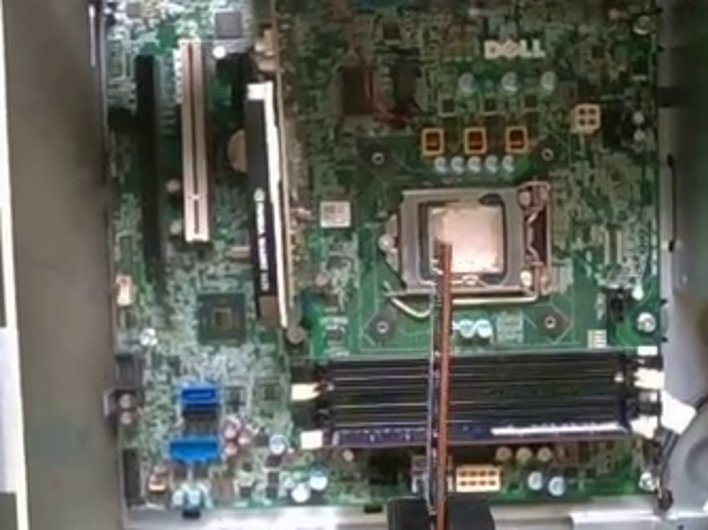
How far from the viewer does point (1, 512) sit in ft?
0.74

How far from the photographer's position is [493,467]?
36.7 centimetres

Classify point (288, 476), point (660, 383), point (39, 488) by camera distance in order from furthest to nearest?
point (288, 476), point (660, 383), point (39, 488)

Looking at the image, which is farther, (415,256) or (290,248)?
(415,256)

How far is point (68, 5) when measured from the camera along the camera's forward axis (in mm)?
350

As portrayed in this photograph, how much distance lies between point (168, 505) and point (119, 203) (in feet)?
0.46

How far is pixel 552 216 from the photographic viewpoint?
1.222ft

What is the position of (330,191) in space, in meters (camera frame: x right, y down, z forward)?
(-0.010, -0.033, 0.375)

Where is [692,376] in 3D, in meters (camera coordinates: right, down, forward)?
(0.156, 0.052, 0.380)

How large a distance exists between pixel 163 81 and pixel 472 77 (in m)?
0.14

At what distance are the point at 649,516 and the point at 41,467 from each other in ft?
0.87

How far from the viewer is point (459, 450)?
37.0 cm

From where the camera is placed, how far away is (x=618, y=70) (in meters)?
0.37

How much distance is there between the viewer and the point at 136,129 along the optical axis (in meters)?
0.37

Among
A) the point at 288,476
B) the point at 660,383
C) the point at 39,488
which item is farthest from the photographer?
the point at 288,476

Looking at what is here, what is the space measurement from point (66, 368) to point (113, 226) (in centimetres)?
7.9

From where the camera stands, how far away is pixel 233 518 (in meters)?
0.39

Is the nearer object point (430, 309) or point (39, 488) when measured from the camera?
point (39, 488)

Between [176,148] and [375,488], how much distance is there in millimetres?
176

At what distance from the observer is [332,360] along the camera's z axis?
0.37 m

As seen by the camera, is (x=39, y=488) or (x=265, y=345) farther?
(x=265, y=345)

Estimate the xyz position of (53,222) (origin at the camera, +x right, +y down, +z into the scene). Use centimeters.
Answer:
(-11.4, -1.6, 31.9)

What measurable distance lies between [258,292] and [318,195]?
0.265 feet
